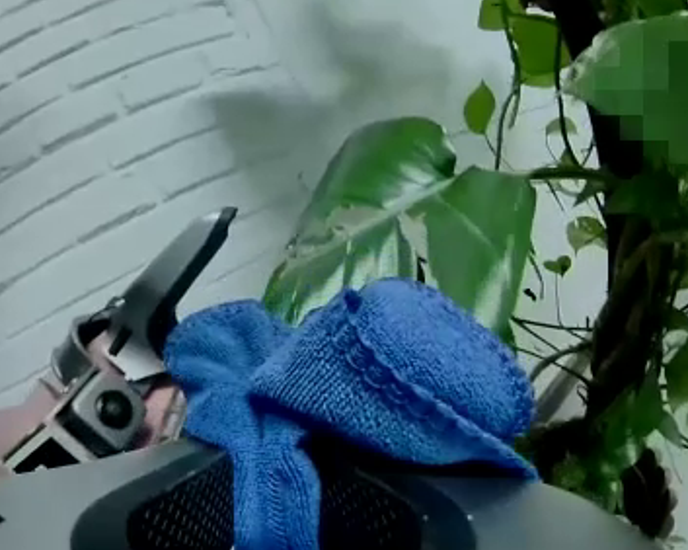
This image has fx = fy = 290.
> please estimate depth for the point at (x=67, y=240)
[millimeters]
290
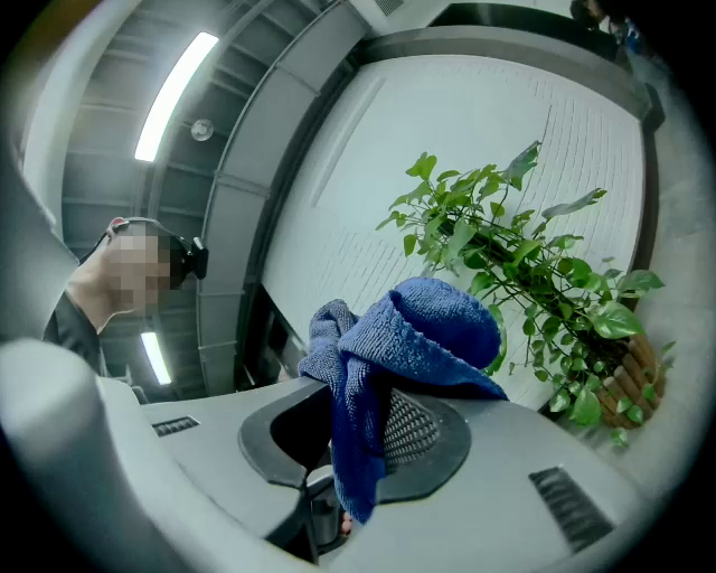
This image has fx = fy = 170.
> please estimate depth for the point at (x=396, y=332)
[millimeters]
79
